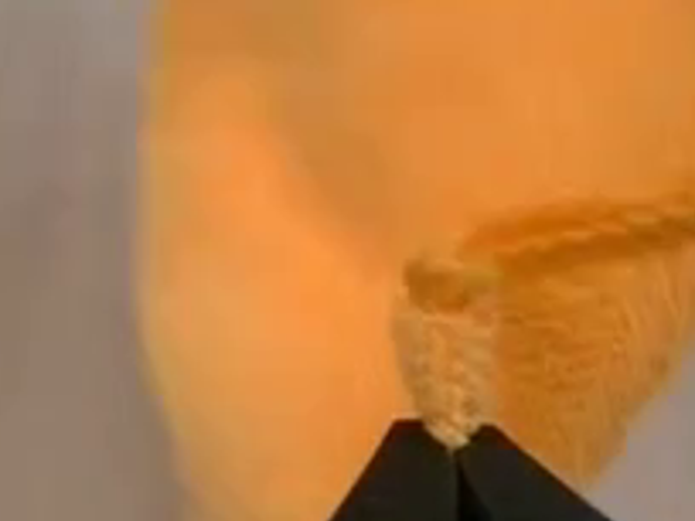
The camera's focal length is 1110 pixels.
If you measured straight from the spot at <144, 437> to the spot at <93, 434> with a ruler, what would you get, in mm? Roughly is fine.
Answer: 14
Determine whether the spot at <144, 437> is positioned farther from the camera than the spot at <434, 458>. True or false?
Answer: true
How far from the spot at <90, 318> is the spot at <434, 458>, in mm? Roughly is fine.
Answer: 230
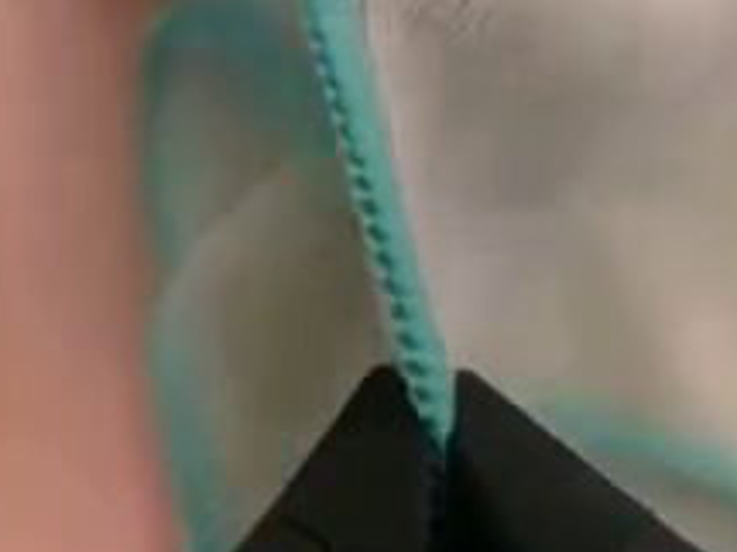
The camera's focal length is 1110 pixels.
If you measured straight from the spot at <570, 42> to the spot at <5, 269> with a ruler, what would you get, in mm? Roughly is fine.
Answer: 97
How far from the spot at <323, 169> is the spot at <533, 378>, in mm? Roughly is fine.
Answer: 49
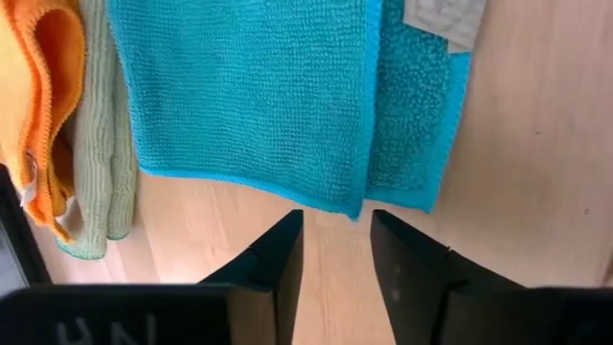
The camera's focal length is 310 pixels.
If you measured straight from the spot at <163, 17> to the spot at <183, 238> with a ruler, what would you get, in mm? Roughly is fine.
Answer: 128
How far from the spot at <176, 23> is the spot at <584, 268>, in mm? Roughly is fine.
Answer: 169
